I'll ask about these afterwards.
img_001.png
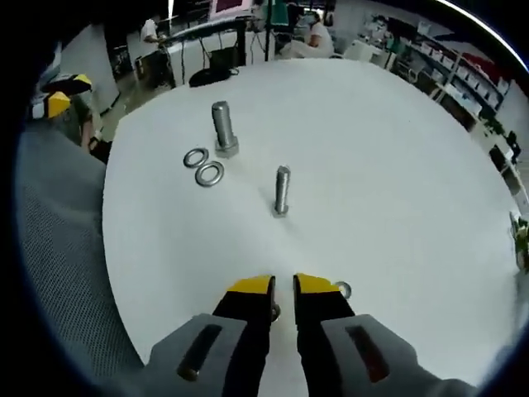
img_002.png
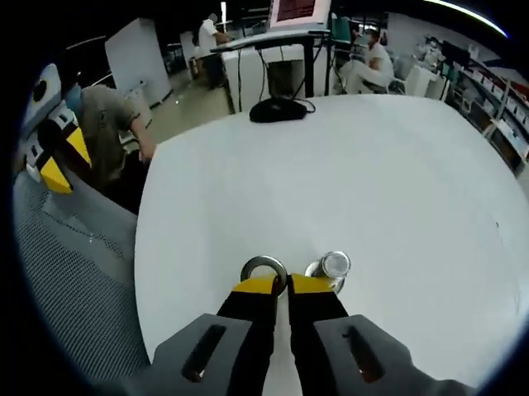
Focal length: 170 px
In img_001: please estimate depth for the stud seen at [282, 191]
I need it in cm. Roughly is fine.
About 14 cm

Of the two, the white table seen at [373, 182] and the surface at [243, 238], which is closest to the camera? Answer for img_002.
The surface at [243, 238]

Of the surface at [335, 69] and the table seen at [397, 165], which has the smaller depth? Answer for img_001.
The table seen at [397, 165]

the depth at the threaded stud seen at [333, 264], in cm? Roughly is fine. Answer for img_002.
About 10 cm

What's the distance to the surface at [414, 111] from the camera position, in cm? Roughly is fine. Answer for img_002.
About 36 cm

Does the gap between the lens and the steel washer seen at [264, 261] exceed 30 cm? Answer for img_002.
No

